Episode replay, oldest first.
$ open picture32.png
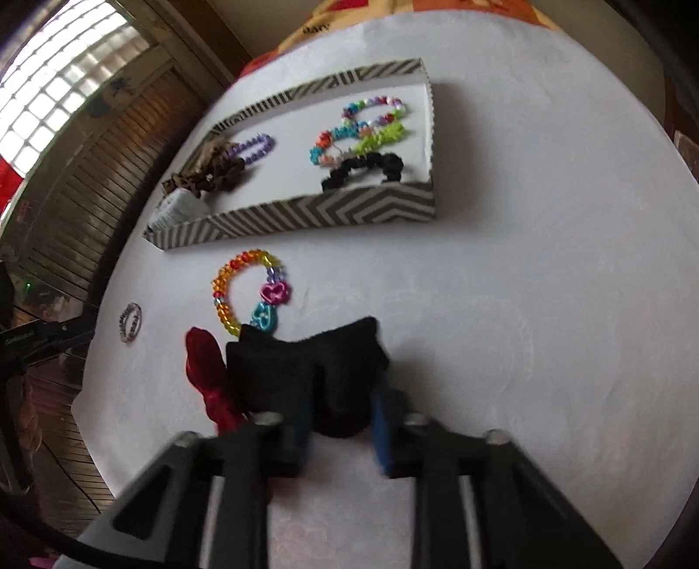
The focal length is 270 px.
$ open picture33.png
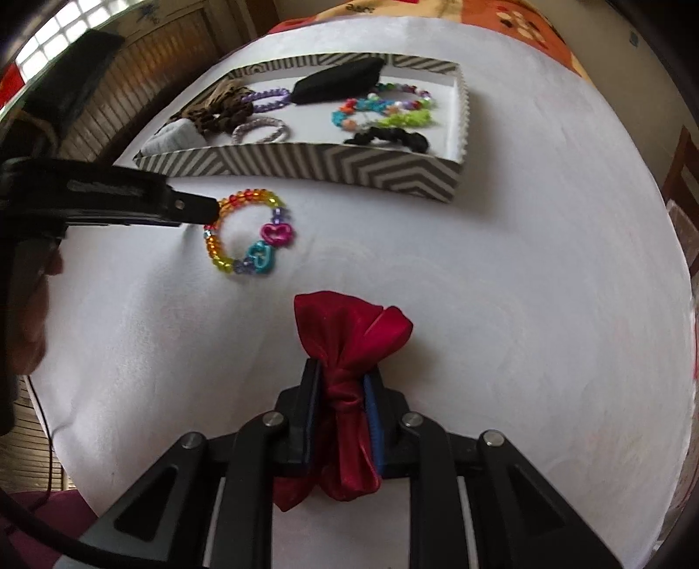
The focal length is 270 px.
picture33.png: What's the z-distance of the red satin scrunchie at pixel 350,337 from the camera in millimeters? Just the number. 112
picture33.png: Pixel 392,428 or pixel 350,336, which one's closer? pixel 392,428
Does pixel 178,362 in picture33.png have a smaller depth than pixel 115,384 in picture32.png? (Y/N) Y
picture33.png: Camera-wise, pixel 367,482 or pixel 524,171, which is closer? pixel 367,482
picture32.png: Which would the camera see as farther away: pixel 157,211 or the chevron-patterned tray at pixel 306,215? pixel 157,211
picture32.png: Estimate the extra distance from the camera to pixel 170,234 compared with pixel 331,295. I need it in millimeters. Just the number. 78
